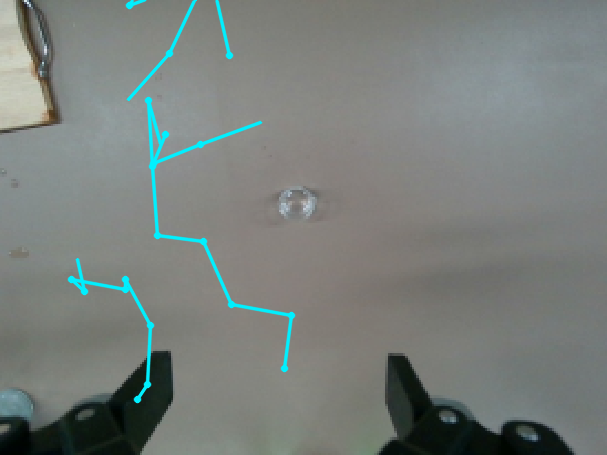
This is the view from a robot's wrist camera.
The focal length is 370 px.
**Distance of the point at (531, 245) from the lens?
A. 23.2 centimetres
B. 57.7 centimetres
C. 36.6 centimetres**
B

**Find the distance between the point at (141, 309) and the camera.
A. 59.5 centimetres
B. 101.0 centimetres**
A

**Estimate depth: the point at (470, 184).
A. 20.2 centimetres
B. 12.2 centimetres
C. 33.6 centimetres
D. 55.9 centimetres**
D

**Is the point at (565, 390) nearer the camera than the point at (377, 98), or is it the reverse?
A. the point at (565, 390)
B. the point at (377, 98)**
B

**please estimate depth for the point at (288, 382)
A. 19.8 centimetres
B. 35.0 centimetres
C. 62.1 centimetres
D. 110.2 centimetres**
C

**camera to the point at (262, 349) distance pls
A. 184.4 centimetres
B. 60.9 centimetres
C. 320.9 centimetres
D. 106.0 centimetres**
B

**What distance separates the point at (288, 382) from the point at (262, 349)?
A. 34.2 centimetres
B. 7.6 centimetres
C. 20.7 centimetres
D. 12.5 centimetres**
B

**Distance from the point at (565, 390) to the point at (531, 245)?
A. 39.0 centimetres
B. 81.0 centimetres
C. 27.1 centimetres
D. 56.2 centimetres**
C

